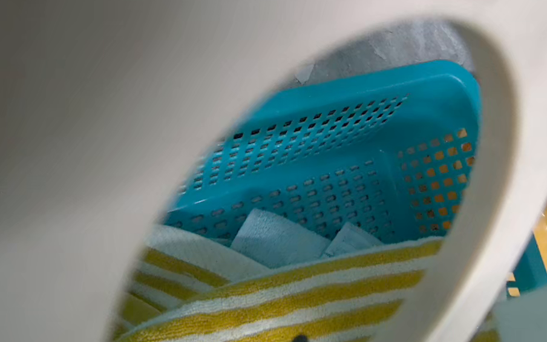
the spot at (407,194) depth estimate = 355 mm
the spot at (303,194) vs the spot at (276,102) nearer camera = the spot at (276,102)
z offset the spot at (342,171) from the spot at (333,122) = 71 mm
